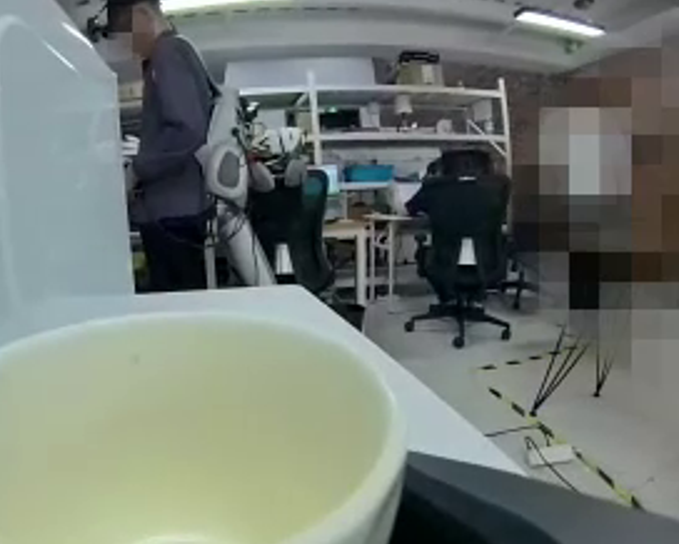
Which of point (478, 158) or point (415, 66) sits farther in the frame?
point (415, 66)

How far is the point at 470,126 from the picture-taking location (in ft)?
13.077

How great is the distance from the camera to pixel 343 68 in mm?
3944

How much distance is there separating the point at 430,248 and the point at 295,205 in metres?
1.142

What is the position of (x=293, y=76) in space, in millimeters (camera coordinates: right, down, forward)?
(-364, -2070, 3817)

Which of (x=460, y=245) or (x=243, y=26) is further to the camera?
(x=243, y=26)

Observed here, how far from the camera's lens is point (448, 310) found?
9.320 feet

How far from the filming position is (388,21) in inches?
142.90

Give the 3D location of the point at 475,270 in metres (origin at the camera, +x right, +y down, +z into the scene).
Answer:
(0.835, -0.007, 2.468)

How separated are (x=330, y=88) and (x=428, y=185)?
1281 mm

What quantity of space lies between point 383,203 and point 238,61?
208.9 centimetres

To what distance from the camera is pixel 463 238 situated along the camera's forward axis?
244.3 cm

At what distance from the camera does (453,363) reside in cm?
226.2

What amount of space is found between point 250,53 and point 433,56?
1737 millimetres

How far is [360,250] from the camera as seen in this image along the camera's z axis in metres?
2.359

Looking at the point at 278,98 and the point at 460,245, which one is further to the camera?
the point at 278,98

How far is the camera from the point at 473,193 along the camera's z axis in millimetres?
2339

